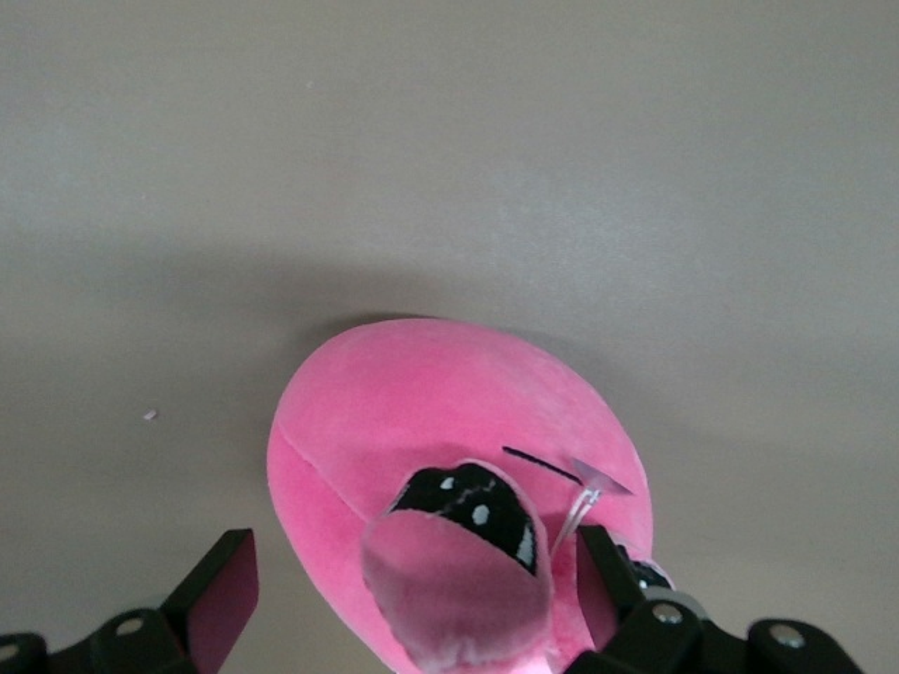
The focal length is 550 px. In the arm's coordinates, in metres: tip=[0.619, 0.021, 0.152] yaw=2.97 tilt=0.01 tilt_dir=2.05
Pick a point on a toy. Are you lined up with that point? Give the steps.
Toy: pixel (441, 457)
Where the gripper would land: (417, 536)
Gap right in the picture: about 0.008 m
Gap up in the picture: about 0.018 m
Picture right, in the arm's axes = (cos(yaw), sin(yaw)) = (cos(2.97), sin(2.97)) = (-0.985, 0.171)
Picture up, in the arm's axes = (-sin(yaw), cos(yaw)) = (-0.171, -0.985)
Move = gap right * picture right + gap up * picture up = 0.008 * (-0.985, 0.171) + 0.018 * (-0.171, -0.985) = (-0.011, -0.016) m
New position = tip + move = (0.619, 0.021) + (-0.011, -0.016) = (0.608, 0.005) m
Distance to move = sqrt((-0.011)^2 + (-0.016)^2) = 0.019 m
Lined up (within 0.02 m)? 0.019 < 0.02, so yes
